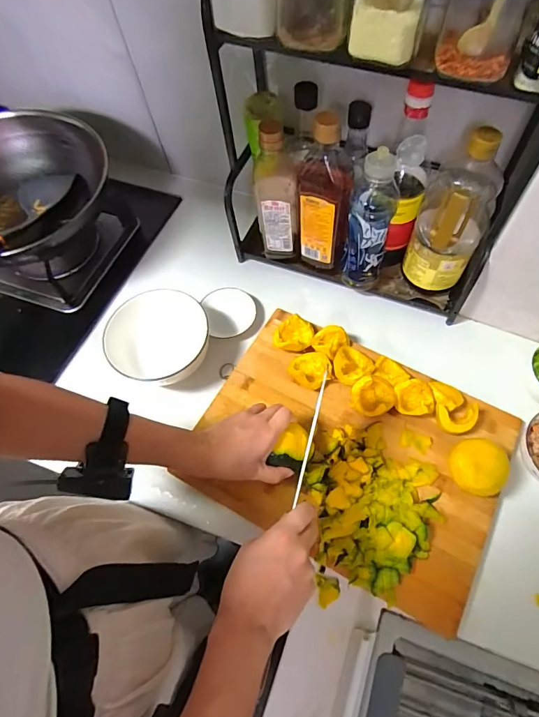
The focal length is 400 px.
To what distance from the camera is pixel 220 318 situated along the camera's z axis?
680 millimetres

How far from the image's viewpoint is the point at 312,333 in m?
0.617

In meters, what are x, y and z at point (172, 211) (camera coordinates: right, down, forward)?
(-0.187, -0.295, 0.830)

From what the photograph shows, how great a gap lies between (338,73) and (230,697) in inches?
27.38

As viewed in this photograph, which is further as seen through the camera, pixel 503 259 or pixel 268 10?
pixel 503 259

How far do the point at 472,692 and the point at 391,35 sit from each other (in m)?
0.766

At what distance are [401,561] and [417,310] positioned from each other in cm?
39.5

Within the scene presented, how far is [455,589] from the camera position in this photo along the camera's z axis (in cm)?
45.4

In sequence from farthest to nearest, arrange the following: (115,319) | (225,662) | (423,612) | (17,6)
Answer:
(17,6) > (115,319) > (423,612) > (225,662)

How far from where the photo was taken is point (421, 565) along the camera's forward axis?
1.564 feet

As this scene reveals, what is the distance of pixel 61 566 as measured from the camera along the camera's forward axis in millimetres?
348

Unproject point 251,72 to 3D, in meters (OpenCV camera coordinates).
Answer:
(-0.020, -0.429, 0.606)

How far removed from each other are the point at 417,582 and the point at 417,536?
5.7 cm

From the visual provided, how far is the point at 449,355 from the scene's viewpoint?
64.0cm

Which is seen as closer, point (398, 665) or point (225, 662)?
point (225, 662)

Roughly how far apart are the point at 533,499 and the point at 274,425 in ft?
1.295

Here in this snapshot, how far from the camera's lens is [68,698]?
29.2 centimetres

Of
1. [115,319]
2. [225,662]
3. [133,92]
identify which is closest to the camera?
[225,662]

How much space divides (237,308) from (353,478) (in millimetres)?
342

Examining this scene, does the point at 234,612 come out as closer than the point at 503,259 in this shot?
Yes

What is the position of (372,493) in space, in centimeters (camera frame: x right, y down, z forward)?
(13.8, 17.7, 50.2)

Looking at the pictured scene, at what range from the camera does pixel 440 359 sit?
0.645m

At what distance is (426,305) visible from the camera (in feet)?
2.106
